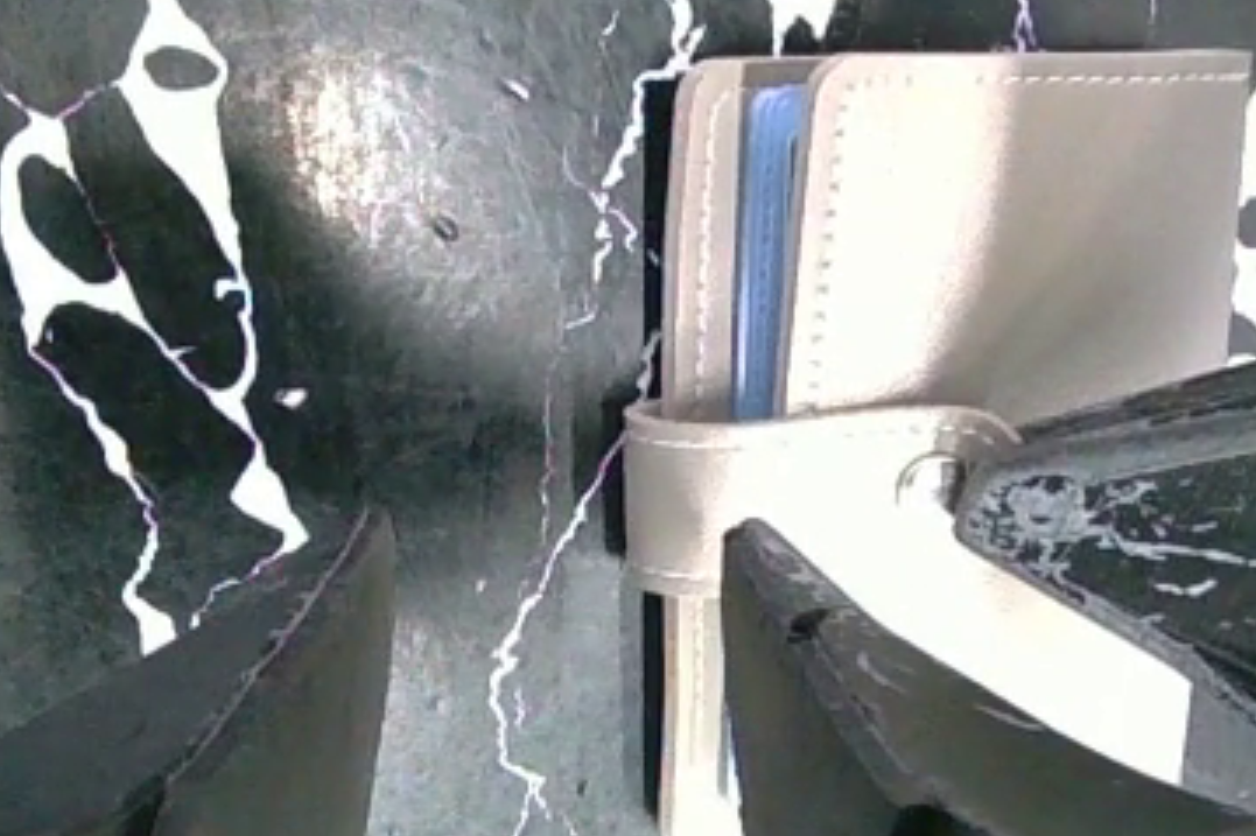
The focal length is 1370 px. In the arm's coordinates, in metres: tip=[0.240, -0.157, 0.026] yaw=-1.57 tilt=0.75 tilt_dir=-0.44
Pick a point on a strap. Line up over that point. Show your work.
Strap: at (673, 501)
Where the gripper would land: (496, 503)
Error right in the image: about 0.019 m
Error up in the image: about 0.001 m
Image right, in the arm's axes = (cos(yaw), sin(yaw)) = (cos(-1.57), sin(-1.57)) = (0.001, -1.000)
Image up, in the arm's axes = (-sin(yaw), cos(yaw)) = (1.000, 0.001)
Move = error right * image right + error up * image up = 0.019 * (0.001, -1.000) + 0.001 * (1.000, 0.001) = (0.001, -0.019) m
Goal = tip + move = (0.240, -0.157) + (0.001, -0.019) = (0.241, -0.176) m
Distance to move = sqrt(0.001^2 + (-0.019)^2) = 0.019 m
Already lined up (within 0.02 m)? 0.019 < 0.02, so yes
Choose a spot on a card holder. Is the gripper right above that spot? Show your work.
Card holder: at (1019, 239)
Where the gripper would land: (496, 503)
Error right in the image: about 0.062 m
Error up in the image: about 0.032 m
Image right, in the arm's axes = (cos(yaw), sin(yaw)) = (cos(-1.57), sin(-1.57)) = (0.001, -1.000)
Image up, in the arm's axes = (-sin(yaw), cos(yaw)) = (1.000, 0.001)
Move = error right * image right + error up * image up = 0.062 * (0.001, -1.000) + 0.032 * (1.000, 0.001) = (0.032, -0.062) m
Goal = tip + move = (0.240, -0.157) + (0.032, -0.062) = (0.272, -0.219) m
Distance to move = sqrt(0.032^2 + (-0.062)^2) = 0.070 m
Lined up (within 0.02 m)? 0.070 >= 0.02, so no
